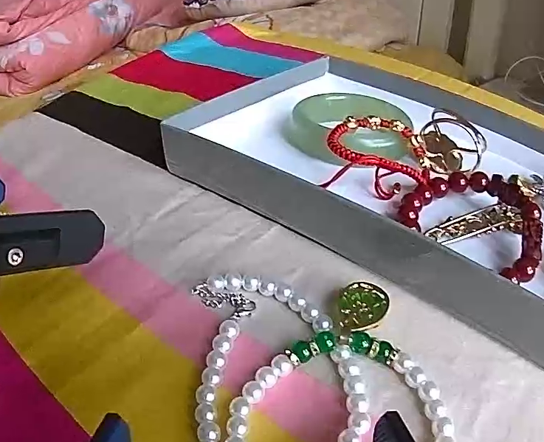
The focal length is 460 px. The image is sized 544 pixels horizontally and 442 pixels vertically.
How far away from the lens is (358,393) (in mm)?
147

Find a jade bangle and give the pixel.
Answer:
(313, 106)

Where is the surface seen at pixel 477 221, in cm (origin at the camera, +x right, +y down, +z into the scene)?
(10.3, -0.3, 21.4)

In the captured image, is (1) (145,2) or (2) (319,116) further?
(1) (145,2)

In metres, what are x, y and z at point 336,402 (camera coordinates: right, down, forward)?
(0.022, 0.061, 0.145)

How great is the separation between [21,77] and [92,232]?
3.228ft

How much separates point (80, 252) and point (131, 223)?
8.5 cm

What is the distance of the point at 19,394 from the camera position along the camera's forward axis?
0.145 m

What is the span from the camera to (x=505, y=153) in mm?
285

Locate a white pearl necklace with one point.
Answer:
(204,412)

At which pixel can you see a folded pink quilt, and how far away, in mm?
(42, 28), 922 mm

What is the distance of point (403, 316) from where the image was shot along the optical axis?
176 mm

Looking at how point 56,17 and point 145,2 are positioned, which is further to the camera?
point 145,2

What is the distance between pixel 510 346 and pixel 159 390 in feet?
0.450

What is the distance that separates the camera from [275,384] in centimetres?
15.1

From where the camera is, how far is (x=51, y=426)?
0.135 meters

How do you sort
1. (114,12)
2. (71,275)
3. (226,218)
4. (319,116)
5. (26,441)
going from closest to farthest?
(26,441), (71,275), (226,218), (319,116), (114,12)

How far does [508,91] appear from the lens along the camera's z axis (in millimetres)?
842

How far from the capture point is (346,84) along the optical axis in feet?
1.129

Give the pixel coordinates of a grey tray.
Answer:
(360, 234)

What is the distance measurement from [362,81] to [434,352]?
0.238 metres

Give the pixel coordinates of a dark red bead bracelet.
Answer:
(469, 184)
